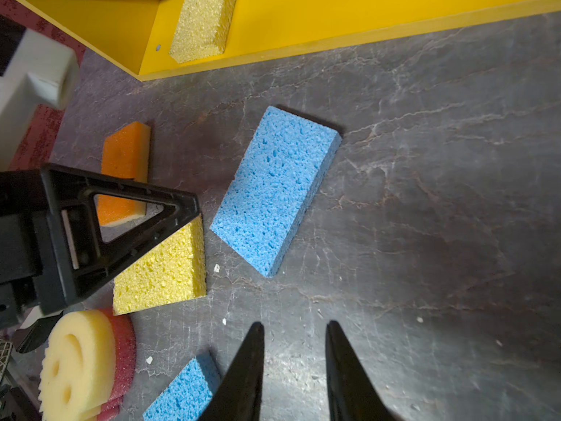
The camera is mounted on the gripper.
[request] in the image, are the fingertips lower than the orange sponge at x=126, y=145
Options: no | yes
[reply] yes
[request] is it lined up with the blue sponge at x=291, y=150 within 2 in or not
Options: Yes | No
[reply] Yes
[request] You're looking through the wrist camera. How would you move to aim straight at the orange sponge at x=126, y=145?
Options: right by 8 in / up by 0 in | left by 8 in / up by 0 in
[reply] left by 8 in / up by 0 in
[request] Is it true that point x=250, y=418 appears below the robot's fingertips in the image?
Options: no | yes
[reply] yes
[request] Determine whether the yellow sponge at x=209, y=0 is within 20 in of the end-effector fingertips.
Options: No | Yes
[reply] Yes
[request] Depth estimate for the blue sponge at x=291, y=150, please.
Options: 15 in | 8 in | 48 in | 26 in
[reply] 8 in
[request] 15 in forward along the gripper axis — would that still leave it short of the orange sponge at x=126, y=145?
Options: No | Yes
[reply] No
